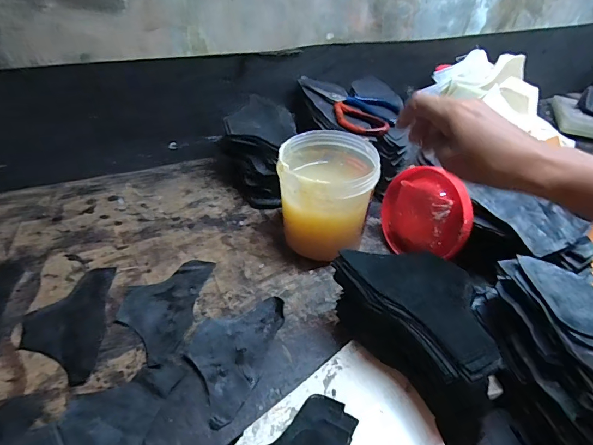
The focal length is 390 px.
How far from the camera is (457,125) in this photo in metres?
0.31

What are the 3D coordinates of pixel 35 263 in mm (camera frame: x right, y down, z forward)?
(-318, 50, 508)

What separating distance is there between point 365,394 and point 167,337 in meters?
0.21

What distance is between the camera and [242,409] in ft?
1.22

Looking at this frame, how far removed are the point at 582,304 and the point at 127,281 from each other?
0.48 meters

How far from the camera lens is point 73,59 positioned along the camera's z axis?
1.978ft

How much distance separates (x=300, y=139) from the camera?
506 millimetres

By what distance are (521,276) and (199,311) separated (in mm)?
337

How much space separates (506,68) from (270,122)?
0.49m

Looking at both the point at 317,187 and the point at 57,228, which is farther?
the point at 57,228

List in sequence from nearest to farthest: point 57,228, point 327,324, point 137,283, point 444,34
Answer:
point 327,324
point 137,283
point 57,228
point 444,34

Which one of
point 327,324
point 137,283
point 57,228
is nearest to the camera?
point 327,324

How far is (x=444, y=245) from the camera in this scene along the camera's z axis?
455mm

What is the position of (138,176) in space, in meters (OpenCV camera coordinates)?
(-0.252, -0.073, 0.653)

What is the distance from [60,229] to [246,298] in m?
0.28

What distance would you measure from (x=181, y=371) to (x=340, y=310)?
0.553ft

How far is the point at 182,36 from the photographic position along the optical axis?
62.6 cm

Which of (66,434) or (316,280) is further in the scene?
(316,280)

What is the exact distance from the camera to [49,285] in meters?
0.48

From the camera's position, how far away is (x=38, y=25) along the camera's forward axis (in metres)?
0.56

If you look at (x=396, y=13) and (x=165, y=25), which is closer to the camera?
(x=165, y=25)

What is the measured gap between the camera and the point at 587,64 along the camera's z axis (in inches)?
34.75

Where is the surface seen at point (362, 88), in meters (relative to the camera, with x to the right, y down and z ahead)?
(0.111, -0.224, 0.654)
